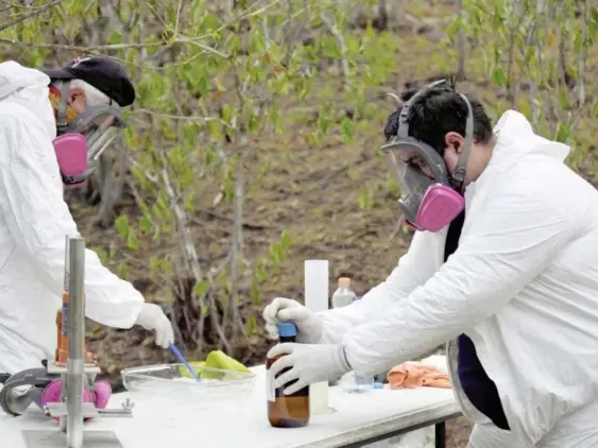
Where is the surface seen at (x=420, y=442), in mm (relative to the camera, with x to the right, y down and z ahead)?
(330, 594, 5563)

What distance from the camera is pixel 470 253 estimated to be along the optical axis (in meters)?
4.30

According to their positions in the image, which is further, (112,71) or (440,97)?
(112,71)

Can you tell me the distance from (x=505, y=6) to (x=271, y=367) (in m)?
4.92

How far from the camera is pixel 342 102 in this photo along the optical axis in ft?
46.6

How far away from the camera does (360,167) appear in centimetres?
1498

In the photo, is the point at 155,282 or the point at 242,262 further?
the point at 155,282

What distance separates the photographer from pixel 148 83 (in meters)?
8.71

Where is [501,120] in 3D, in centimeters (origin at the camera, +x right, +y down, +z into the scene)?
(47, -24, 477)

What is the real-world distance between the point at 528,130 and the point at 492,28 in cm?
485

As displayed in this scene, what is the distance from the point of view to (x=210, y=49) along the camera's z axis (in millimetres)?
8137

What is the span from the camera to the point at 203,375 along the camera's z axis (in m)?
5.44

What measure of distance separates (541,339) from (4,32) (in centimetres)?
478

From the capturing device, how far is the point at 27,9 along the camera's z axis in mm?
7618

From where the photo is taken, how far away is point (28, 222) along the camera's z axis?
5059 mm

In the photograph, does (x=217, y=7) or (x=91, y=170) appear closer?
(x=91, y=170)

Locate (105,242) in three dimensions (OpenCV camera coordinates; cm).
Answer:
(-123, 12, 1293)

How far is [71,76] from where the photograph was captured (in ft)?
18.4

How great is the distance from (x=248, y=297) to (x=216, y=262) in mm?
496

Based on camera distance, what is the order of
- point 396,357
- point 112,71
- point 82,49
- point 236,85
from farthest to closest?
point 236,85, point 82,49, point 112,71, point 396,357

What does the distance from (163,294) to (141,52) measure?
2398mm

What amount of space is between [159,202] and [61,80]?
13.9 feet

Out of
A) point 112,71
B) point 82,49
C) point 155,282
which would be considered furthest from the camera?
point 155,282
